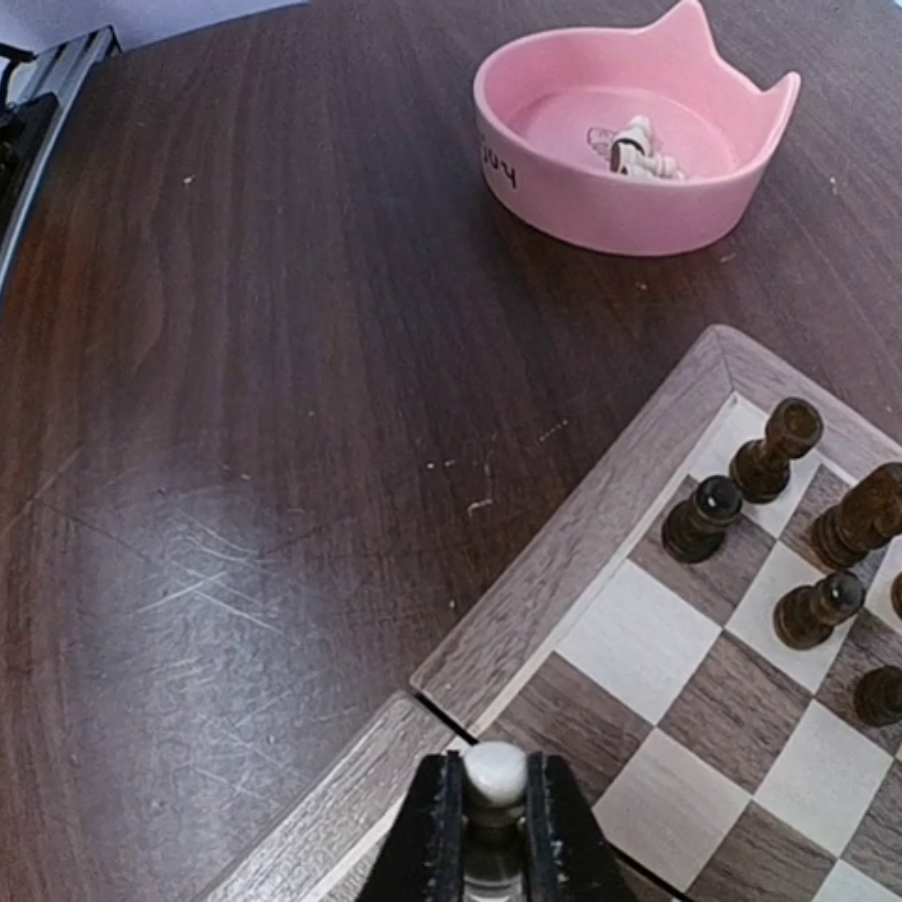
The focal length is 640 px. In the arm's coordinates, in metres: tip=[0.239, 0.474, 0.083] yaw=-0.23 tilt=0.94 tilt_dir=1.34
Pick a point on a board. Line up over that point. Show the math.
Board: pixel (726, 762)
Where the gripper would land: (493, 787)
Error right in the picture: about 0.055 m
Error up in the picture: about 0.002 m
Picture right, in the arm's axes = (cos(yaw), sin(yaw)) = (cos(-0.23), sin(-0.23)) = (0.974, -0.228)
Picture up, in the arm's axes = (-sin(yaw), cos(yaw)) = (0.228, 0.974)
Move = error right * picture right + error up * picture up = 0.055 * (0.974, -0.228) + 0.002 * (0.228, 0.974) = (0.054, -0.011) m
Target = tip + move = (0.239, 0.474) + (0.054, -0.011) = (0.293, 0.463) m
Distance to move = sqrt(0.054^2 + (-0.011)^2) = 0.055 m
Lined up before moving (within 0.02 m)? 0.055 >= 0.02, so no
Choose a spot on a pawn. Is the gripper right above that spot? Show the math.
Pawn: pixel (696, 525)
Where the gripper would land: (493, 787)
Error right in the picture: about 0.048 m
Error up in the picture: about 0.055 m
Picture right, in the arm's axes = (cos(yaw), sin(yaw)) = (cos(-0.23), sin(-0.23)) = (0.974, -0.228)
Picture up, in the arm's axes = (-sin(yaw), cos(yaw)) = (0.228, 0.974)
Move = error right * picture right + error up * picture up = 0.048 * (0.974, -0.228) + 0.055 * (0.228, 0.974) = (0.059, 0.043) m
Target = tip + move = (0.239, 0.474) + (0.059, 0.043) = (0.298, 0.517) m
Distance to move = sqrt(0.059^2 + 0.043^2) = 0.073 m
Lined up (within 0.02 m)? 0.073 >= 0.02, so no
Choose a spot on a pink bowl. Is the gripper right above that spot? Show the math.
Pink bowl: pixel (562, 89)
Where the gripper would land: (493, 787)
Error right in the picture: about 0.039 m
Error up in the picture: about 0.291 m
Picture right, in the arm's axes = (cos(yaw), sin(yaw)) = (cos(-0.23), sin(-0.23)) = (0.974, -0.228)
Picture up, in the arm's axes = (-sin(yaw), cos(yaw)) = (0.228, 0.974)
Move = error right * picture right + error up * picture up = 0.039 * (0.974, -0.228) + 0.291 * (0.228, 0.974) = (0.104, 0.275) m
Target = tip + move = (0.239, 0.474) + (0.104, 0.275) = (0.343, 0.749) m
Distance to move = sqrt(0.104^2 + 0.275^2) = 0.294 m
Lined up (within 0.02 m)? 0.294 >= 0.02, so no
